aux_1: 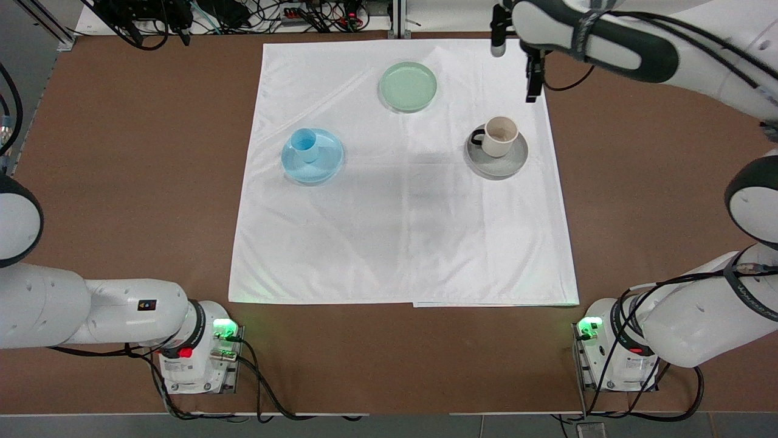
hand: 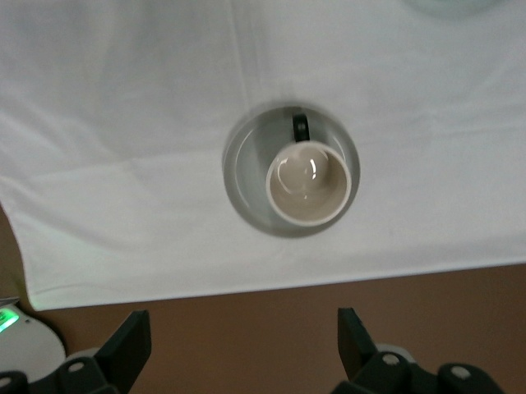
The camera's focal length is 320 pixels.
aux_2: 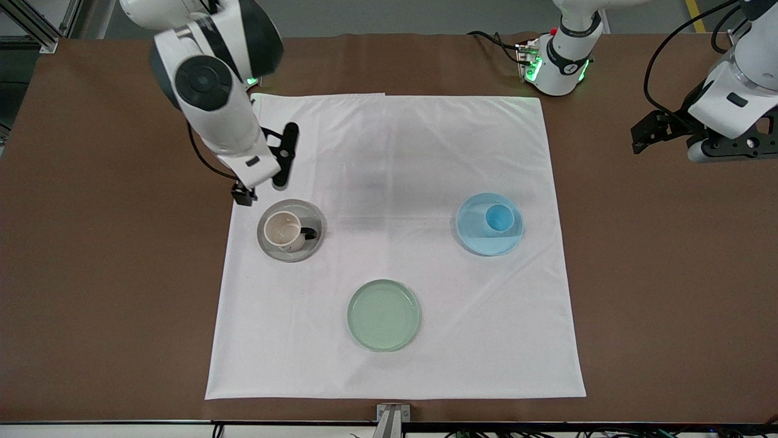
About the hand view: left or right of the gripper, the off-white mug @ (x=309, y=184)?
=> Right.
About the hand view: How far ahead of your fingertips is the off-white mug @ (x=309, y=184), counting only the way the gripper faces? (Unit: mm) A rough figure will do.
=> 276 mm.
